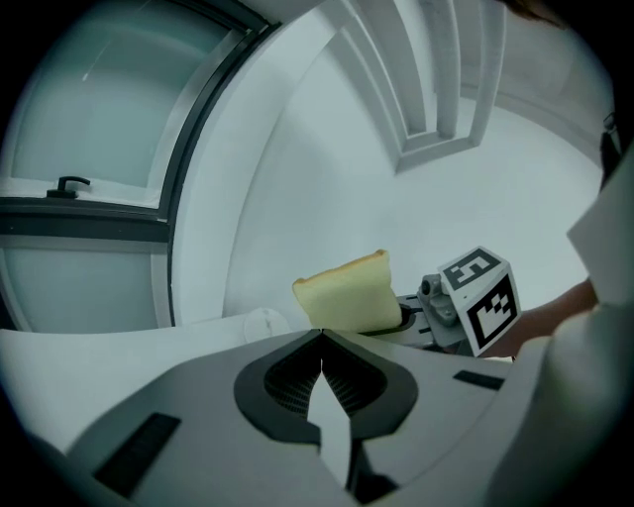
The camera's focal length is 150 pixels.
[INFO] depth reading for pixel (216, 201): 24.2 cm
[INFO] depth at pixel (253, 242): 38.0 cm
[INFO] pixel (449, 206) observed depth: 67.0 cm
